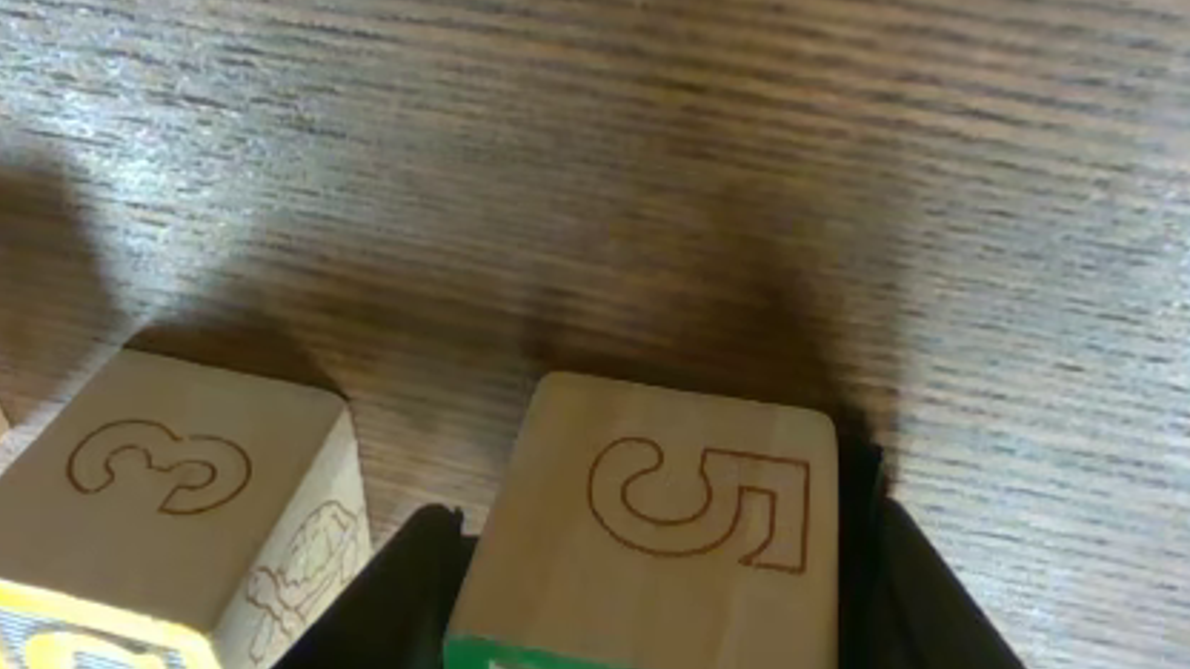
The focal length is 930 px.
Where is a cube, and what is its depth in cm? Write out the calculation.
Location: (645, 621)
Edge pixels: (476, 556), (836, 556)
Apparent size = 836 − 476 = 360 px
Physical size ≈ 3.0 cm
Distance from the camera = focal length × physical size / apparent size = 930 × 3.0 / 360 = 7.8 cm
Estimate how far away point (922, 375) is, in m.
0.086
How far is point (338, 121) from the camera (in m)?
0.084
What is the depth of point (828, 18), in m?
0.069
